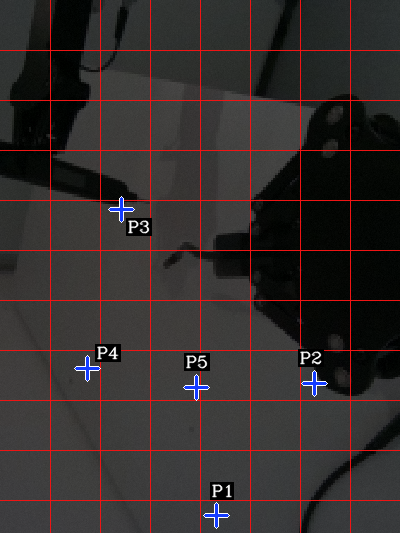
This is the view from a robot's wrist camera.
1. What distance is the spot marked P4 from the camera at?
approx. 540 millimetres
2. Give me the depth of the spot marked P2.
approx. 262 millimetres
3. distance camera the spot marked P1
approx. 314 millimetres
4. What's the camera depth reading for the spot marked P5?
approx. 359 millimetres
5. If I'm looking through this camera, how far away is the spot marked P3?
approx. 480 millimetres
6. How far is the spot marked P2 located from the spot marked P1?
approx. 173 millimetres
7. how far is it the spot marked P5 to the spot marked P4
approx. 261 millimetres
